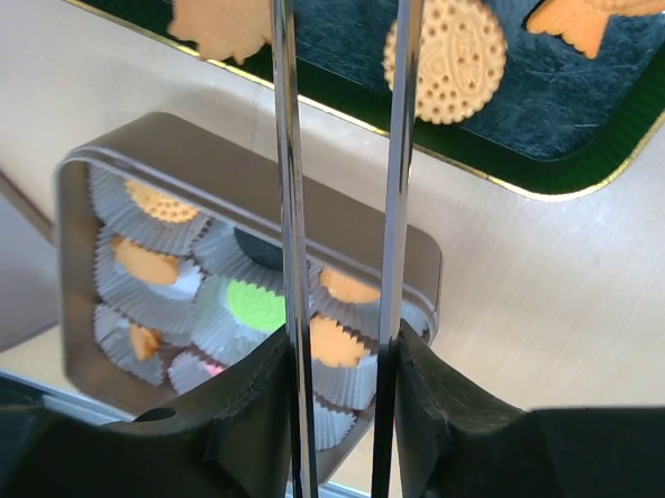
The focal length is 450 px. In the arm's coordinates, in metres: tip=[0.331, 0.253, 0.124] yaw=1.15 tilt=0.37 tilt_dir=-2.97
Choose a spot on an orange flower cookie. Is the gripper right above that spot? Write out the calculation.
Orange flower cookie: at (463, 53)
Spot straight below the gripper: (389, 214)
Error right in the picture: about 0.029 m
Error up in the picture: about 0.075 m
Picture right, in the arm's axes = (cos(yaw), sin(yaw)) = (cos(1.15), sin(1.15)) = (0.408, 0.913)
Picture up, in the arm's axes = (-sin(yaw), cos(yaw)) = (-0.913, 0.408)
Move = error right * picture right + error up * picture up = 0.029 * (0.408, 0.913) + 0.075 * (-0.913, 0.408) = (-0.057, 0.057) m
New position = tip + move = (0.331, 0.253) + (-0.057, 0.057) = (0.274, 0.310) m
Length of the move = sqrt((-0.057)^2 + 0.057^2) = 0.081 m
Lined up (within 0.02 m)? 0.081 >= 0.02, so no
